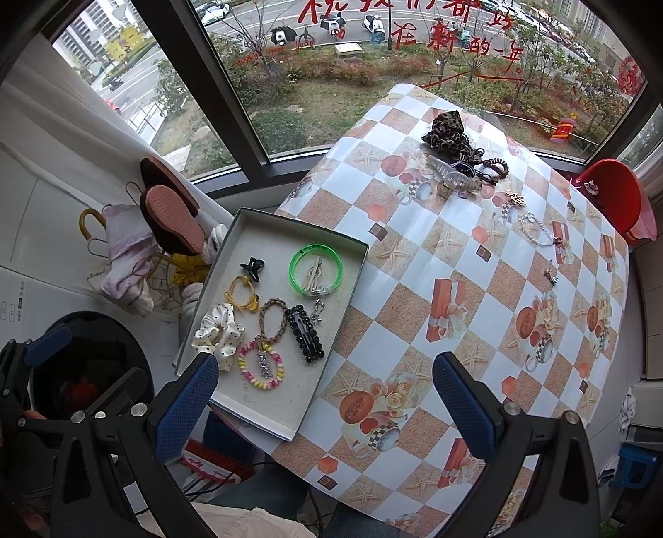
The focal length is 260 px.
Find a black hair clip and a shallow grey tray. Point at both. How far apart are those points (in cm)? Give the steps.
Black hair clip: pixel (307, 337), depth ≈ 34.5 cm
Shallow grey tray: pixel (270, 238), depth ≈ 39.5 cm
Difference in the image plane ≈ 15.8 cm
Depth difference = 39.5 - 34.5 = 5.0 cm
Distance = sqrt(difference in the image plane^2 + depth difference^2) = sqrt(15.8^2 + 5.0^2) = 16.6 cm
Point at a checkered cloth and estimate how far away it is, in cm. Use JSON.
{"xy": [413, 484], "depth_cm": 28.2}
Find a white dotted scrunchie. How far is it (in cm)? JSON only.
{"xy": [219, 337], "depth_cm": 34.9}
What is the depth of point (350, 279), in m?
0.368
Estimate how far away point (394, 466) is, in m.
0.296
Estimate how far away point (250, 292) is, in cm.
37.8
